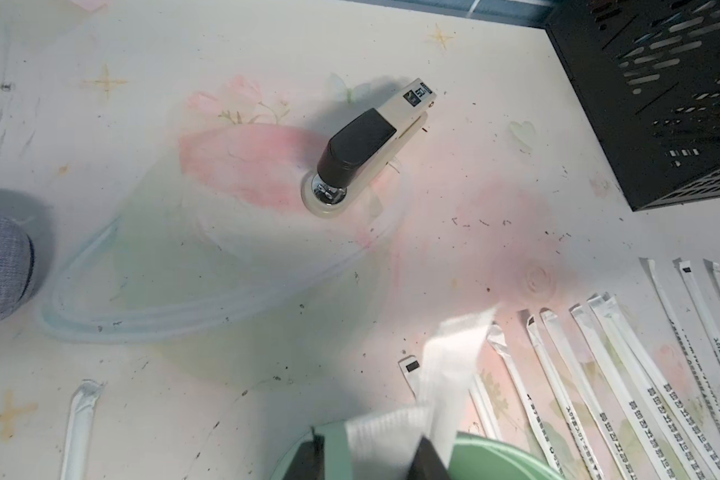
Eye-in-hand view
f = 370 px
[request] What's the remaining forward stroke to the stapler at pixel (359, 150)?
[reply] Roughly 0.190 m
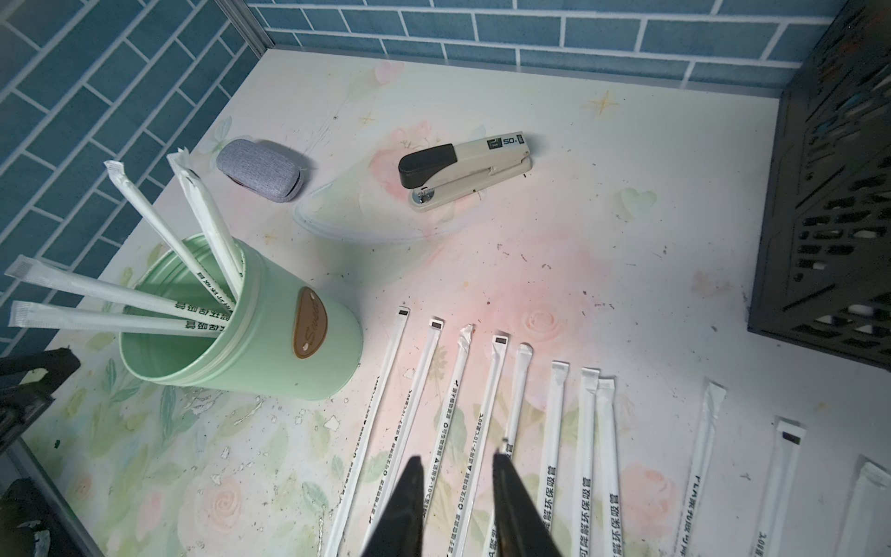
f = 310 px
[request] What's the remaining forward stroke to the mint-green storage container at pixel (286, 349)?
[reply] Roughly 0.139 m
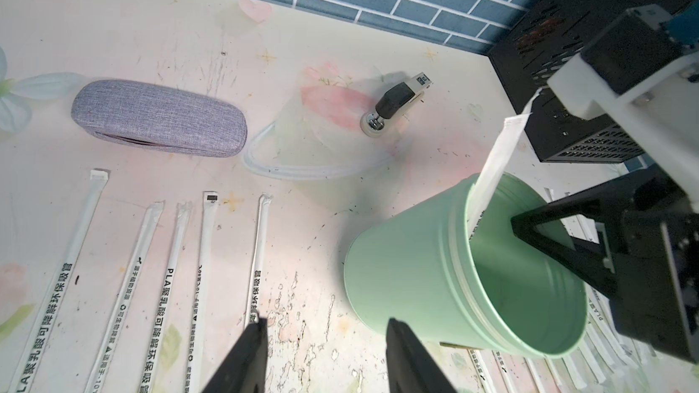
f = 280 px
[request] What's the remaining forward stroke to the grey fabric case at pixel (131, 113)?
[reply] Roughly 0.208 m
